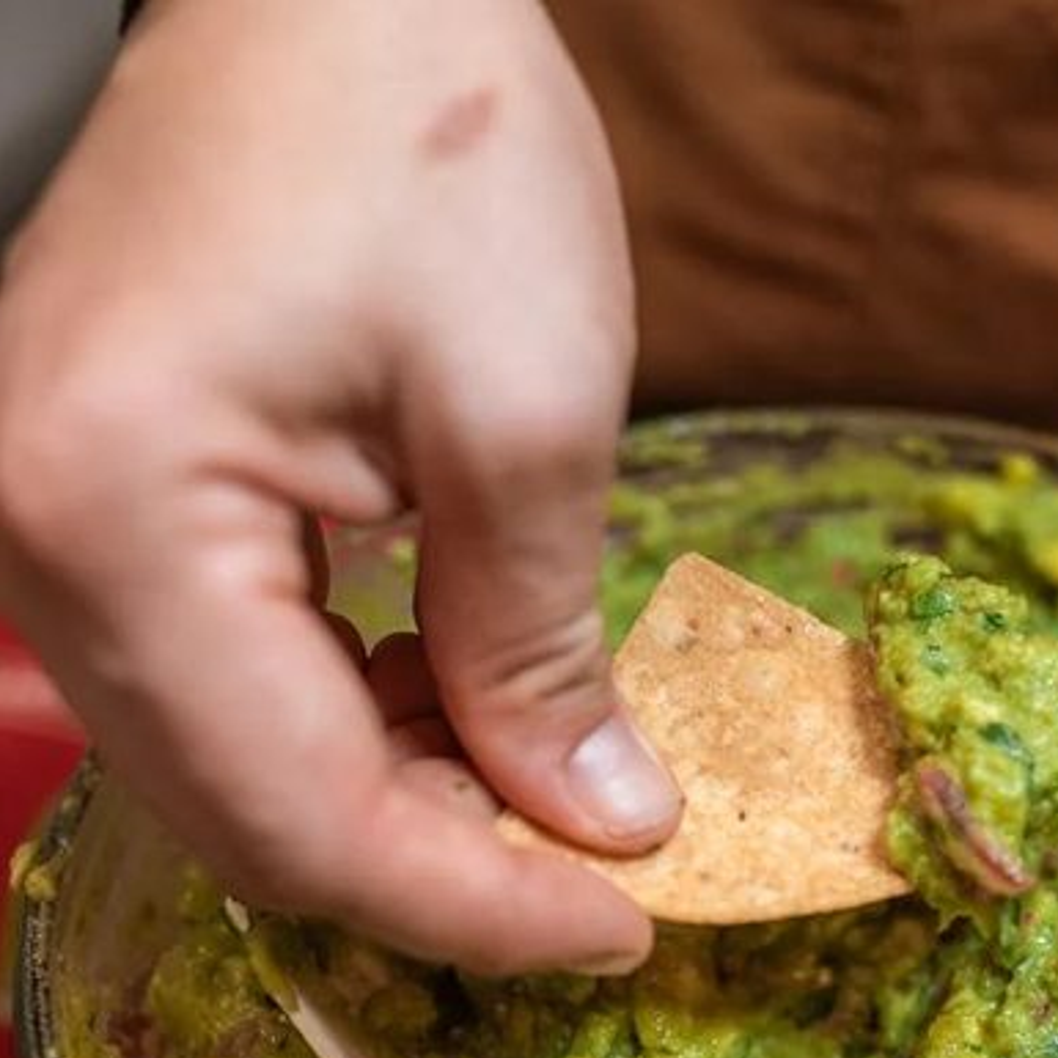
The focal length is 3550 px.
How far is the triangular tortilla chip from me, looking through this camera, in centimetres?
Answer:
53.3 cm.
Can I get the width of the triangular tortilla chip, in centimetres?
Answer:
6.1 cm.
